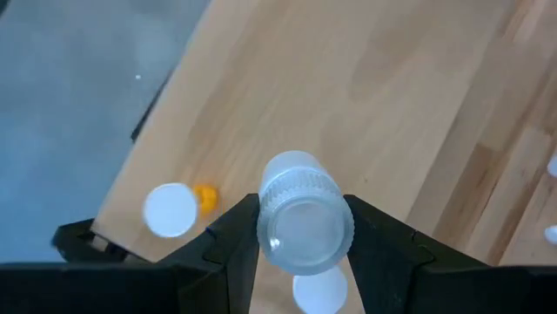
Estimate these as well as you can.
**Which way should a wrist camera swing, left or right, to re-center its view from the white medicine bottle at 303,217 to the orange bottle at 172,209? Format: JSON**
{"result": "left"}

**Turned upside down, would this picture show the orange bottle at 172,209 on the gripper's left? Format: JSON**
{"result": "no"}

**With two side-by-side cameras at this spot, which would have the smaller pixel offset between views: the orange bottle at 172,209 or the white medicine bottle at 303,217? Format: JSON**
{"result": "the orange bottle"}

